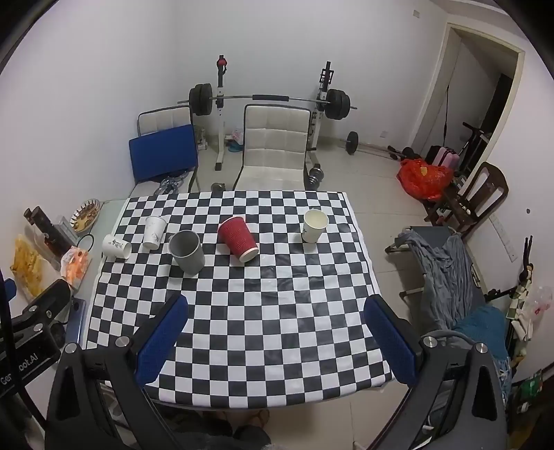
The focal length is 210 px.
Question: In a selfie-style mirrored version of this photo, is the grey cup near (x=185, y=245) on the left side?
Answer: No.

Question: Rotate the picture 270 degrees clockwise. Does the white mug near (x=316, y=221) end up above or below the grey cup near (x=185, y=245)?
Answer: Above.

